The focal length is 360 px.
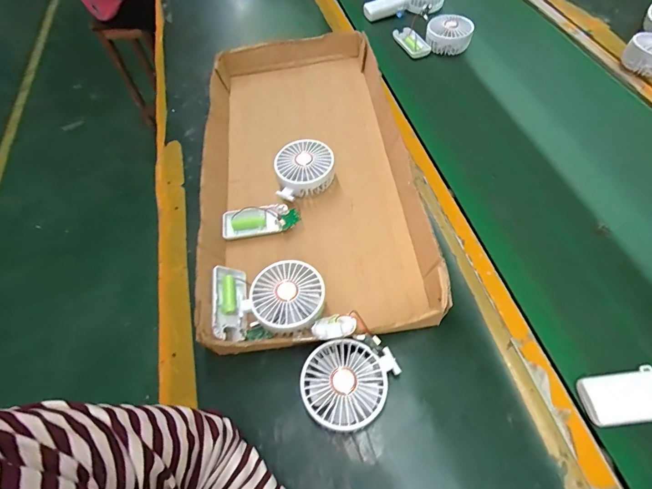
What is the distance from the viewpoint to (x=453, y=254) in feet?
1.537

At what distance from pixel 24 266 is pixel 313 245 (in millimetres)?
1474

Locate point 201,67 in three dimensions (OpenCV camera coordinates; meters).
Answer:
(-0.273, -0.389, 0.788)

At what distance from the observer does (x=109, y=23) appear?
4.263ft

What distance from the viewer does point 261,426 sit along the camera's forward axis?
391mm

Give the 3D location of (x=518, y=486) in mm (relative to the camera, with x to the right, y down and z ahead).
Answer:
(182, 228, 339)

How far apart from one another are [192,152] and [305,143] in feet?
0.694

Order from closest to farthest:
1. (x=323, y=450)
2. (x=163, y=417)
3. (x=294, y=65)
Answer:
(x=163, y=417) < (x=323, y=450) < (x=294, y=65)

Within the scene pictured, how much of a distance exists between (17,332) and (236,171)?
1441 millimetres

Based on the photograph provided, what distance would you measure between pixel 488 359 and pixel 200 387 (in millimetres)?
326

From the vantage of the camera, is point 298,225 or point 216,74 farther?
point 216,74

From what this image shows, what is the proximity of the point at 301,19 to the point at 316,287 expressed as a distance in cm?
79.3

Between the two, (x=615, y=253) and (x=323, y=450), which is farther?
(x=615, y=253)

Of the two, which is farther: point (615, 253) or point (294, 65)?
point (294, 65)

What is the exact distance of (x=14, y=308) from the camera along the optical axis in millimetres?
1419

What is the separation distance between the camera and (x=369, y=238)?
1.599 feet

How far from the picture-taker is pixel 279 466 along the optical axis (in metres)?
0.365

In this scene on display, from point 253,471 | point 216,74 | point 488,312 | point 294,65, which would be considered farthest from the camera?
point 294,65

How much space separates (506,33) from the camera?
0.763 m

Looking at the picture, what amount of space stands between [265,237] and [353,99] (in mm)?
324

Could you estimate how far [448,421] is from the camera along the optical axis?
1.230ft

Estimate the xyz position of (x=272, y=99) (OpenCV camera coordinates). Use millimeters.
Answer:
(-103, -277, 686)

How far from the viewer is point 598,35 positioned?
733 millimetres
